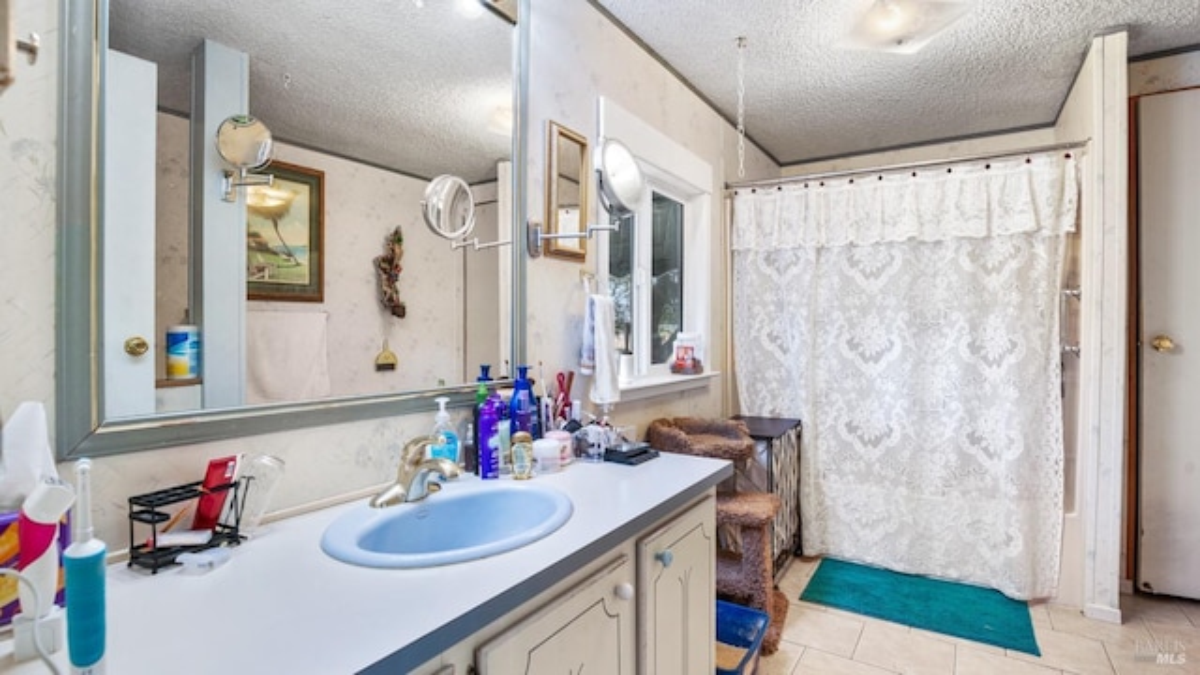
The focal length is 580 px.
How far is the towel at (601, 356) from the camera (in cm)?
188.2
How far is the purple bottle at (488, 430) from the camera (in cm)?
142.7
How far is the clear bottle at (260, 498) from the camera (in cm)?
104.8
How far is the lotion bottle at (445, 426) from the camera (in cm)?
136.4
